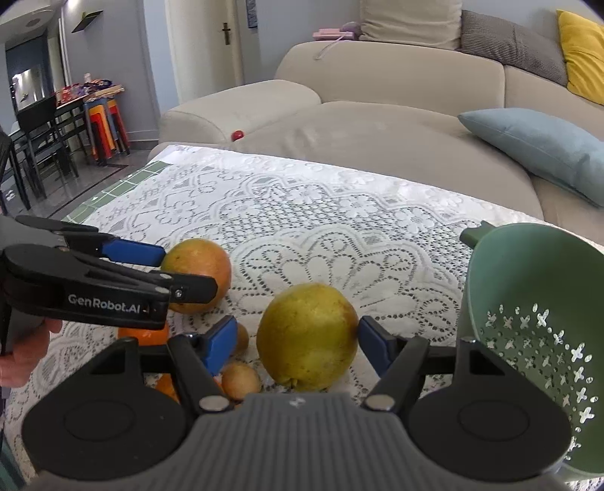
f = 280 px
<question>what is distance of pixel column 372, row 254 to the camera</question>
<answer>About 27.8 centimeters.</answer>
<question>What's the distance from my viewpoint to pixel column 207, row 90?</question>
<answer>224.3 centimeters, roughly.</answer>
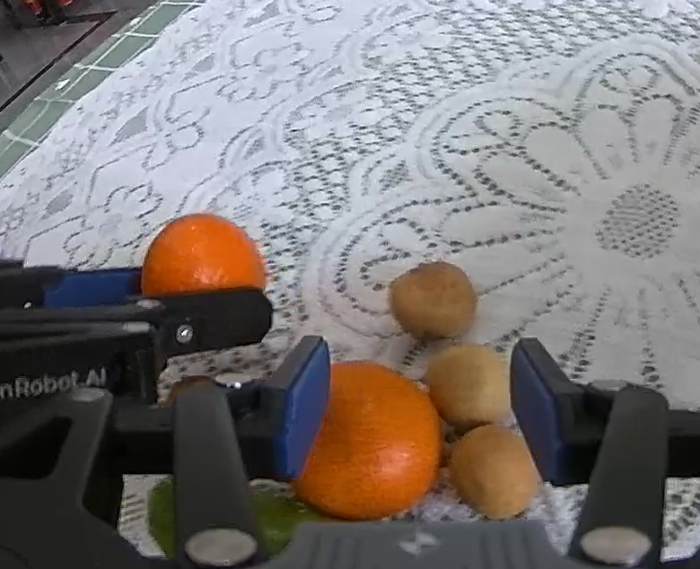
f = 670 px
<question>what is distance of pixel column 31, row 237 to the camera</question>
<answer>About 39.3 centimeters.</answer>
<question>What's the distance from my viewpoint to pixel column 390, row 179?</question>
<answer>29.5 centimeters, roughly.</answer>
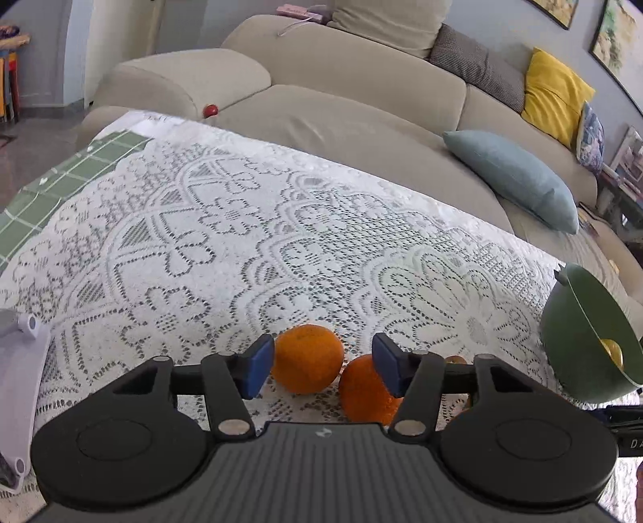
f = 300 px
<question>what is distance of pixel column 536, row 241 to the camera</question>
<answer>About 58.5 centimeters.</answer>
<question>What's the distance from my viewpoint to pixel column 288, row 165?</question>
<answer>40.7 centimeters, roughly.</answer>
